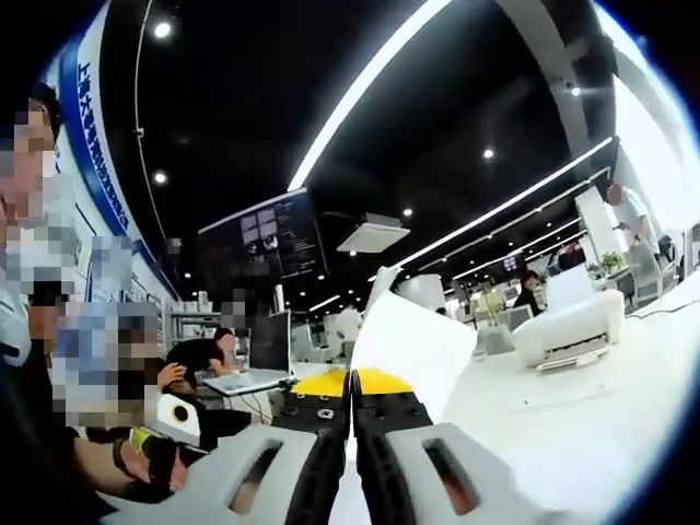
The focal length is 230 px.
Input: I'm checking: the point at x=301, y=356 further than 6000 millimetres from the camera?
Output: No.
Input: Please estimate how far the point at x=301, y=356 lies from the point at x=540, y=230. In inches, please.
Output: 257.4
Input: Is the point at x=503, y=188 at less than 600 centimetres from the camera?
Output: Yes.
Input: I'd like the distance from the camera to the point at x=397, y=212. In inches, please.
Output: 143.0
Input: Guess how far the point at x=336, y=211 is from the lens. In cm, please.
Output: 337.3
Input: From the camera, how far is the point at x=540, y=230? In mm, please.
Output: 4578
